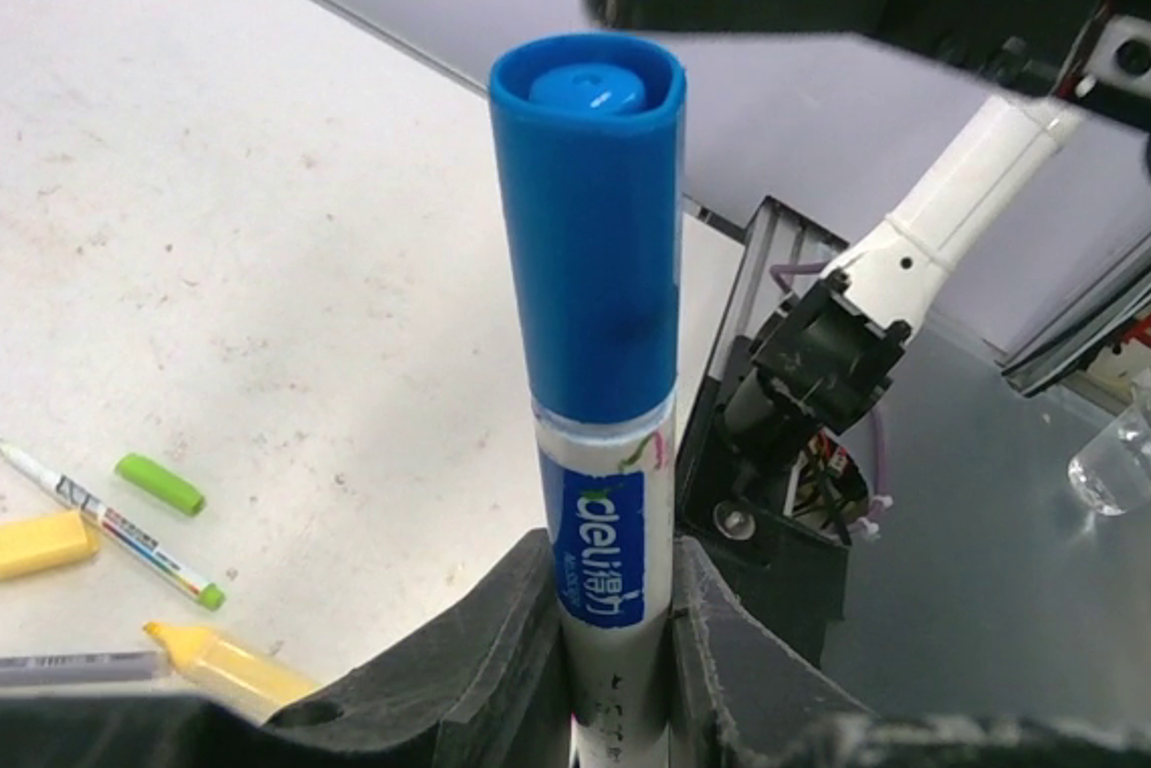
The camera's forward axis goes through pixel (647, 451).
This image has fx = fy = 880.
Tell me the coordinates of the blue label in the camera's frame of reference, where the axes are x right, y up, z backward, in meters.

(-0.005, -0.006, -0.088)

